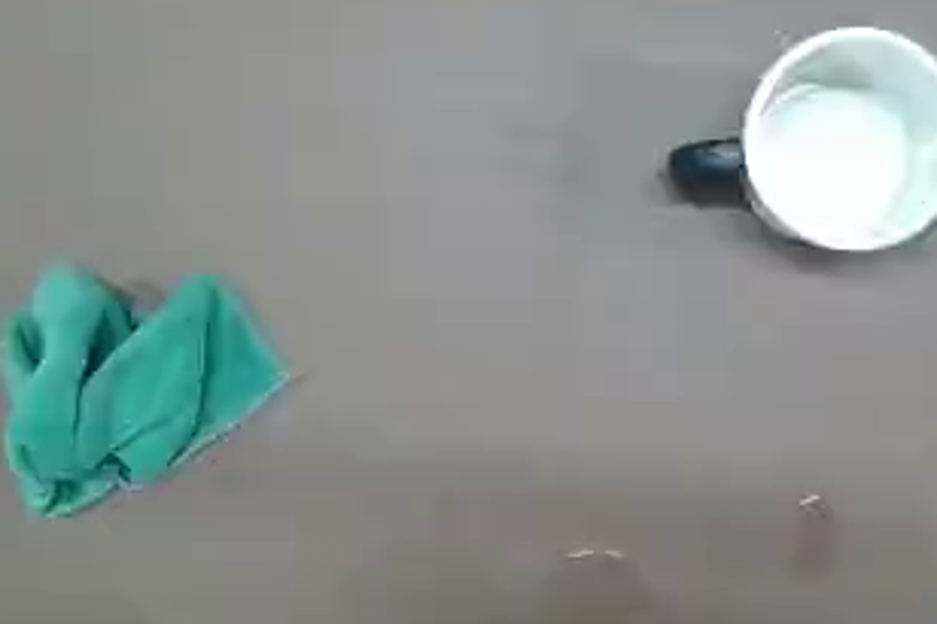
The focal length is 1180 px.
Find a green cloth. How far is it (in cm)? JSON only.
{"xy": [117, 394], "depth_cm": 56.6}
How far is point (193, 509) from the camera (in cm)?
60.7
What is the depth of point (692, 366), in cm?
59.5
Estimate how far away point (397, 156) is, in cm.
58.9
